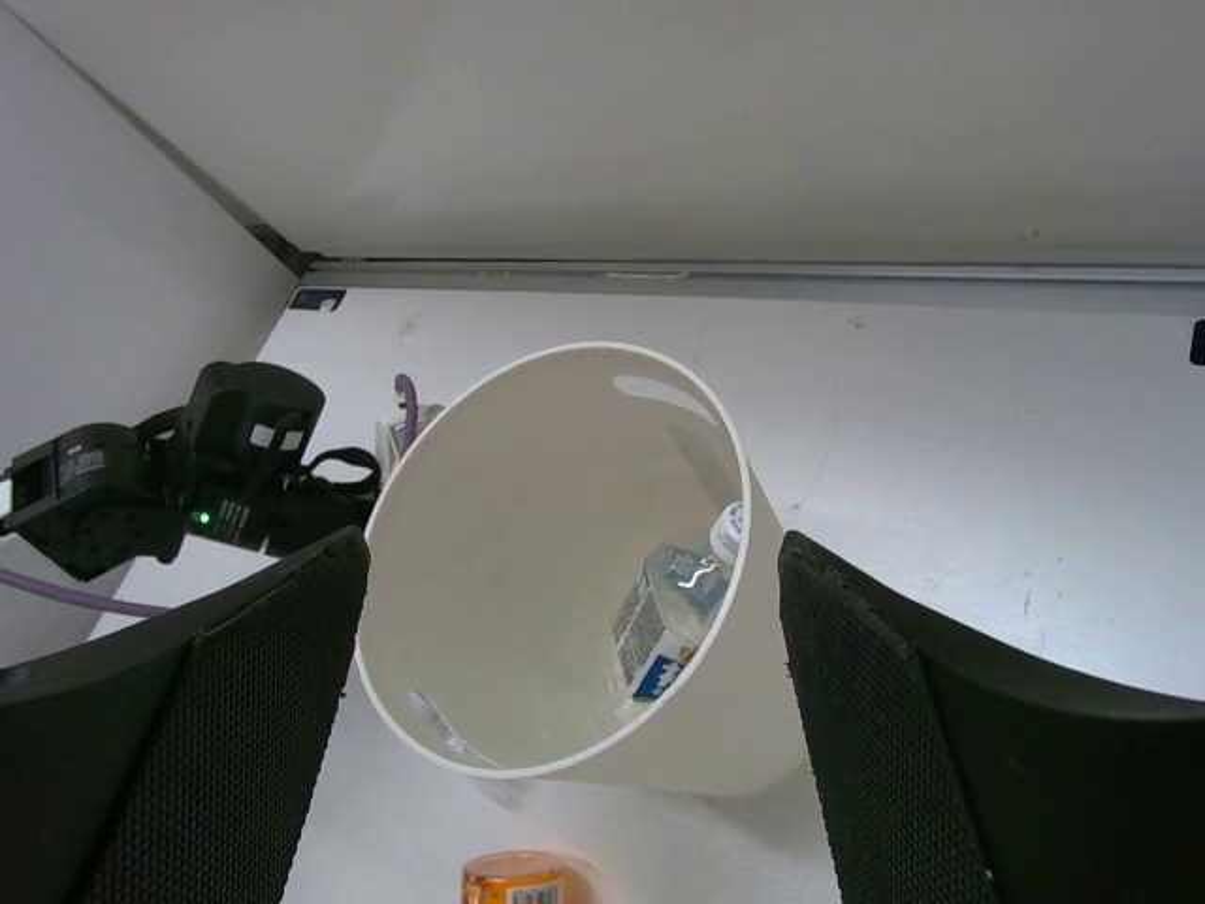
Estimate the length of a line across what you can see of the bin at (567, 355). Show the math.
Real size: about 18.8 cm
Opposite edges: (574, 783), (607, 343)
Size in pixels = sqrt((607 - 574)^2 + (783 - 343)^2) = 441 px
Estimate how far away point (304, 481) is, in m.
0.489
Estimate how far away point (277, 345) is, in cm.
97.0
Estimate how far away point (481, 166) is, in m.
0.697
